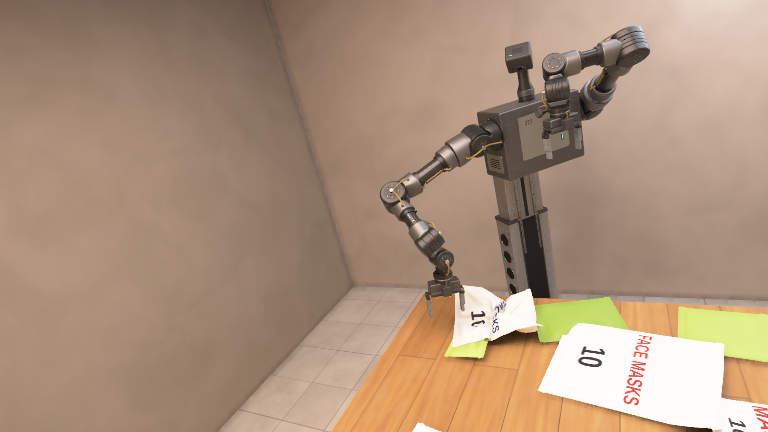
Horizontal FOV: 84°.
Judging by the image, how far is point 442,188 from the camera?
294.8 cm

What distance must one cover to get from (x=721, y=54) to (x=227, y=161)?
8.686 ft

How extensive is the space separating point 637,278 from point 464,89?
156.0cm

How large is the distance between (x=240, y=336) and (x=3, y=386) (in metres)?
1.147

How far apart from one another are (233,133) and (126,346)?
132.8 centimetres

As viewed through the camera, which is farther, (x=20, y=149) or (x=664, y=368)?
(x=20, y=149)

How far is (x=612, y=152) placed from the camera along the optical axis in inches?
93.91

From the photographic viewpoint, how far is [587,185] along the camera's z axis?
2515mm

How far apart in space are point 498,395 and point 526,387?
3.39 inches

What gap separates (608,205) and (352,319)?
74.88 inches

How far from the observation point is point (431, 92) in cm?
270.8

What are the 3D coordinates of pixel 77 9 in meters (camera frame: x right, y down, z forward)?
(-1.387, -0.934, 1.935)

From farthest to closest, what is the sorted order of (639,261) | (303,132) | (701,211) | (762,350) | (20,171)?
(303,132) → (639,261) → (701,211) → (20,171) → (762,350)

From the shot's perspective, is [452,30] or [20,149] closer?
[20,149]

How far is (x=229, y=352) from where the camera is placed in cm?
255.2

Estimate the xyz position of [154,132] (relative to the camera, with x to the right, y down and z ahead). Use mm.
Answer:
(-1191, -433, 2220)

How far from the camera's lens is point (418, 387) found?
4.498ft

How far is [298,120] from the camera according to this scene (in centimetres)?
319.8

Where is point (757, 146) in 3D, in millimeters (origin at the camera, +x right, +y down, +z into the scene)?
(1824, -339, 2089)

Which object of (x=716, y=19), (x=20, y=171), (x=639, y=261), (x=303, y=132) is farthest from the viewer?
(x=303, y=132)

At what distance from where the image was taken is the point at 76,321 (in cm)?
186.7

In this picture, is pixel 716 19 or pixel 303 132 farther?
pixel 303 132

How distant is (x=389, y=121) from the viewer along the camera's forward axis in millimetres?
2921
